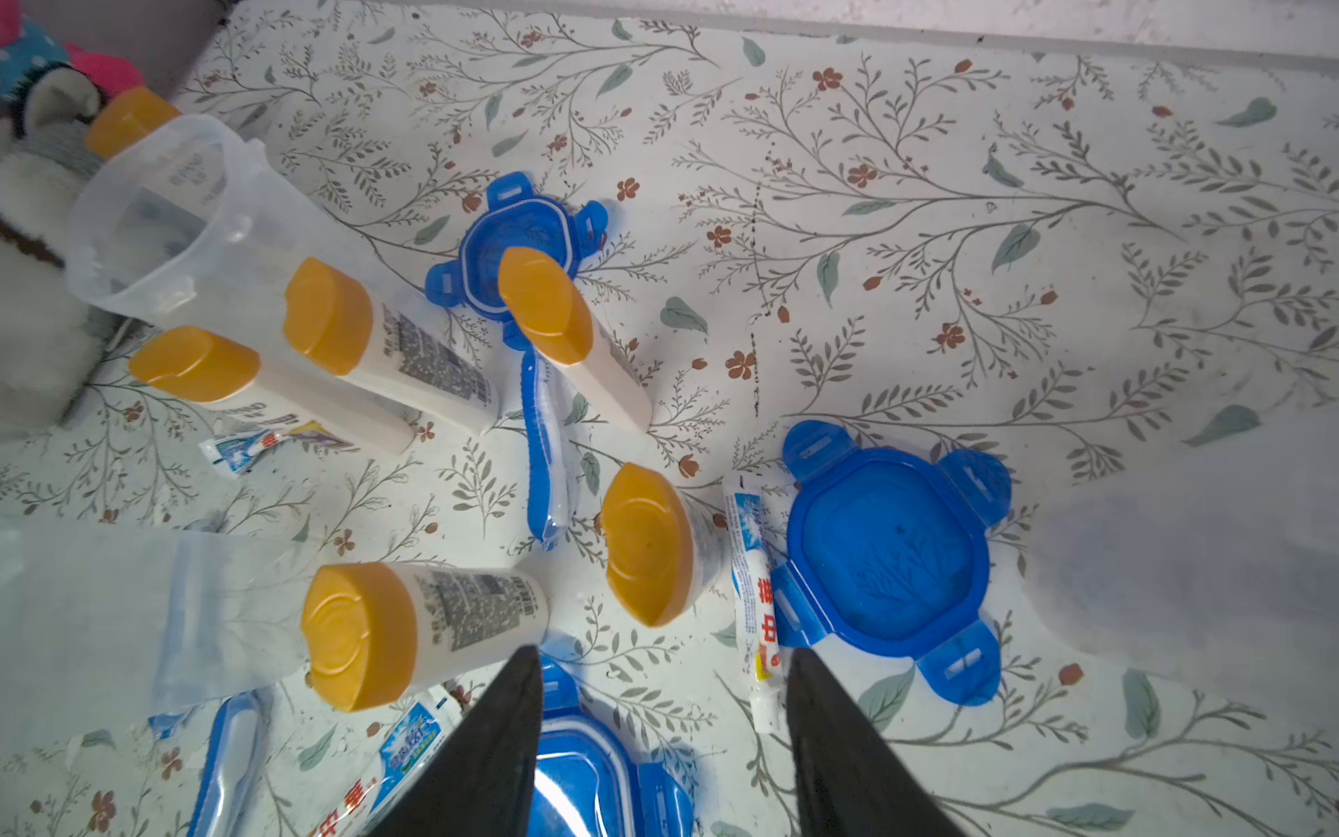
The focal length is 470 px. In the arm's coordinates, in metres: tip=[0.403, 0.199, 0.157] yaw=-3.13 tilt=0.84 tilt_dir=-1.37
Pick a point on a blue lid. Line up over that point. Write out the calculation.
Blue lid: pixel (886, 577)
Spot straight below the gripper: (729, 632)
Offset right in the picture ≈ 0.073 m
Offset up in the picture ≈ 0.023 m
Picture right, in the arm's axes = (cos(yaw), sin(yaw)) = (cos(-3.13), sin(-3.13)) = (-1.000, -0.012)
Picture up, in the arm's axes = (-sin(yaw), cos(yaw)) = (0.012, -1.000)
Move = offset right × picture right + offset up × picture up = 0.073 × (-1.000, -0.012) + 0.023 × (0.012, -1.000) = (-0.073, -0.024) m
Target = tip + move = (0.403, 0.199) + (-0.073, -0.024) = (0.330, 0.175) m
Length of the move = √((-0.073)² + (-0.024)²) = 0.077 m
Lined up to begin with (within 0.02 m)? 0.077 ≥ 0.02, so no
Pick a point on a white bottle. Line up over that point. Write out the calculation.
White bottle: pixel (206, 370)
Spot straight below the gripper: (729, 632)
Offset right in the picture ≈ -0.192 m
Offset up in the picture ≈ 0.091 m
Picture right, in the arm's axes = (cos(yaw), sin(yaw)) = (cos(-3.13), sin(-3.13)) = (-1.000, -0.012)
Picture up, in the arm's axes = (-sin(yaw), cos(yaw)) = (0.012, -1.000)
Move = offset right × picture right + offset up × picture up = -0.192 × (-1.000, -0.012) + 0.091 × (0.012, -1.000) = (0.193, -0.089) m
Target = tip + move = (0.403, 0.199) + (0.193, -0.089) = (0.596, 0.110) m
Length of the move = √(0.193² + (-0.089)²) = 0.213 m
Lined up to begin with (within 0.02 m)? 0.213 ≥ 0.02, so no
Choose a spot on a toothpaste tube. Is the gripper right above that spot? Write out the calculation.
Toothpaste tube: pixel (750, 568)
Spot straight below the gripper: (729, 632)
Offset right in the picture ≈ 0.013 m
Offset up in the picture ≈ 0.026 m
Picture right, in the arm's axes = (cos(yaw), sin(yaw)) = (cos(-3.13), sin(-3.13)) = (-1.000, -0.012)
Picture up, in the arm's axes = (-sin(yaw), cos(yaw)) = (0.012, -1.000)
Move = offset right × picture right + offset up × picture up = 0.013 × (-1.000, -0.012) + 0.026 × (0.012, -1.000) = (-0.013, -0.026) m
Target = tip + move = (0.403, 0.199) + (-0.013, -0.026) = (0.390, 0.173) m
Length of the move = √((-0.013)² + (-0.026)²) = 0.029 m
Lined up (within 0.02 m)? 0.029 ≥ 0.02, so no
